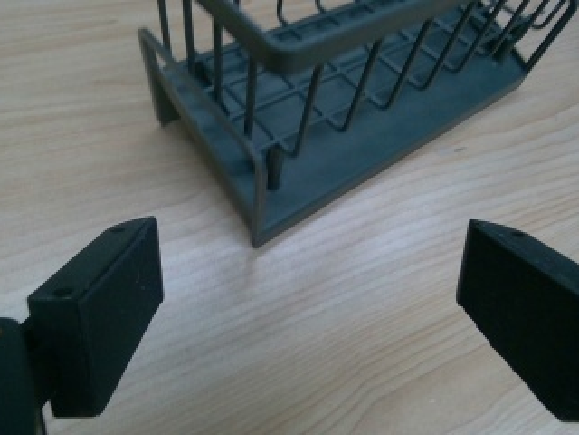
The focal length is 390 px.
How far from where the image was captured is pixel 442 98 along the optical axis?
0.765ft

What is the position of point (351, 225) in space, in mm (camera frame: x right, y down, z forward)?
(32, 4, 204)

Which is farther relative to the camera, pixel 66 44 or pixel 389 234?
pixel 66 44

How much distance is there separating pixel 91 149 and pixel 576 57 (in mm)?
360

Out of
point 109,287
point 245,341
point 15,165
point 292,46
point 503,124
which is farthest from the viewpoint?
point 503,124

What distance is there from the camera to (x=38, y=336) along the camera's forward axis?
0.197 feet

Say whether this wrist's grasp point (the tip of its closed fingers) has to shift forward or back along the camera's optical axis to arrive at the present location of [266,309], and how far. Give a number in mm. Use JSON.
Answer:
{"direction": "forward", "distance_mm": 61}

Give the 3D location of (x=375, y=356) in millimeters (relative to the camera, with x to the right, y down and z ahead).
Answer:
(37, 59, 170)

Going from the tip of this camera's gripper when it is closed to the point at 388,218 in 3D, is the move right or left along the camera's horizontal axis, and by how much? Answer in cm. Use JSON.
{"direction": "right", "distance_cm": 4.7}

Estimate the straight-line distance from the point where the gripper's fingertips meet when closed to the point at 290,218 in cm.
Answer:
7.0

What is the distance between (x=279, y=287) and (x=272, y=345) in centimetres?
2.7

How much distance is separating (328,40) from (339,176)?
89mm

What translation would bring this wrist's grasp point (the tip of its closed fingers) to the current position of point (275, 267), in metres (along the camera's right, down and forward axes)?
(-0.011, 0.016, 0.072)

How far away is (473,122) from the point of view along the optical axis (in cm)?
25.8

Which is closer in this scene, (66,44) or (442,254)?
(442,254)

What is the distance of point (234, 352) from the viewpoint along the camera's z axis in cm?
16.4

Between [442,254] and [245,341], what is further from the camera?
[442,254]

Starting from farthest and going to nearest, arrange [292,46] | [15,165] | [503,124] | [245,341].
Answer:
[503,124]
[15,165]
[245,341]
[292,46]

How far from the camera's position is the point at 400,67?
0.737ft

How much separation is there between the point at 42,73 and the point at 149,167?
0.319 feet

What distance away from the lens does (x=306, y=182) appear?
0.188 m

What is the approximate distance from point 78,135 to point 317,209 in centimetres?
13.4

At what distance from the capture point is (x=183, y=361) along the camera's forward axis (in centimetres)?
15.8

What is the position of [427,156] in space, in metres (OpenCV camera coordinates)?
(0.082, -0.036, 0.236)

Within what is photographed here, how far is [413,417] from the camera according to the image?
159 mm

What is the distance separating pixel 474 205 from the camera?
8.71 inches

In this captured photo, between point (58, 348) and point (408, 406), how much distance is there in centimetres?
14.2
